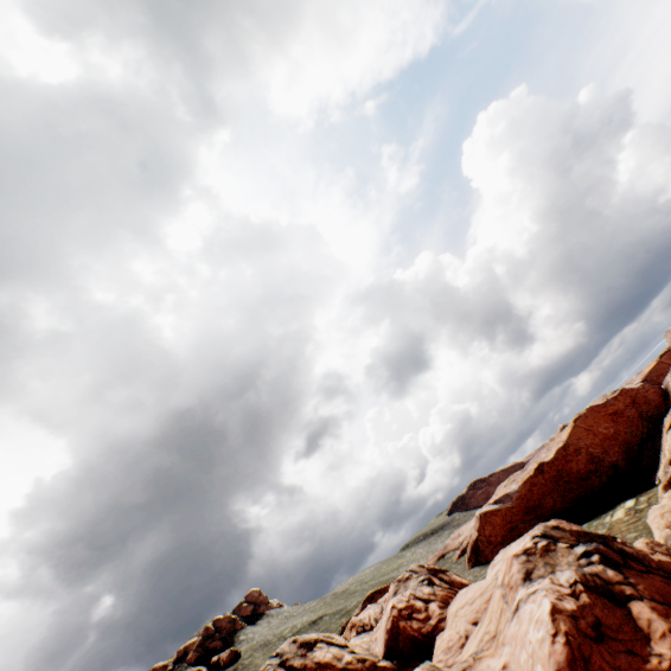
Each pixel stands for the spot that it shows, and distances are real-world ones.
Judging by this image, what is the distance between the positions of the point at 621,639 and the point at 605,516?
32.3 m

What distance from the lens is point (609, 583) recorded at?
743 inches

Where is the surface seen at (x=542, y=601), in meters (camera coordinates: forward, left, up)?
(17.96, -10.02, -12.86)

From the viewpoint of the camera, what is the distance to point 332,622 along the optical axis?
63.1 metres

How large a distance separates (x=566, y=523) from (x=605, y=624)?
106 feet

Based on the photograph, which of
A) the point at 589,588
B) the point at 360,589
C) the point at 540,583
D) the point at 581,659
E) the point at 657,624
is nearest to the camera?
the point at 581,659

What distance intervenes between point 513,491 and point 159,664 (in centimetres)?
7631

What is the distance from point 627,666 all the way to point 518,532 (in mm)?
41760

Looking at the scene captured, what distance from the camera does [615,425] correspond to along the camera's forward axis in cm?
5543

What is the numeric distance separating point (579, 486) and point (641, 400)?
20299mm

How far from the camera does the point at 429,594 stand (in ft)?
129

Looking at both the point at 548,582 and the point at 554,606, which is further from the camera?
the point at 548,582

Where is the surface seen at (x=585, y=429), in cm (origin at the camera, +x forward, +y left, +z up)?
(5411, -3634, -1378)

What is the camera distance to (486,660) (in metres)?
21.6

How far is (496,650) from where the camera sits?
21.4 metres

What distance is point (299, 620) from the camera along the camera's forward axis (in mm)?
73575

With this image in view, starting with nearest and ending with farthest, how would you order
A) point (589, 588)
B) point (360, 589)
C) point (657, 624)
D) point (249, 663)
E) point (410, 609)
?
point (657, 624), point (589, 588), point (410, 609), point (249, 663), point (360, 589)

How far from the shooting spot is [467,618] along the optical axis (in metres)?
32.0

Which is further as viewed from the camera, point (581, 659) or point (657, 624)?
point (657, 624)

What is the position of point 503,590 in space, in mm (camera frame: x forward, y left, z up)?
(23853, -10778, -16361)

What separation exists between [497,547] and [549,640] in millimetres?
40806

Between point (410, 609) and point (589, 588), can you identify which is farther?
point (410, 609)

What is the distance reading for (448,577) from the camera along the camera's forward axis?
139 feet
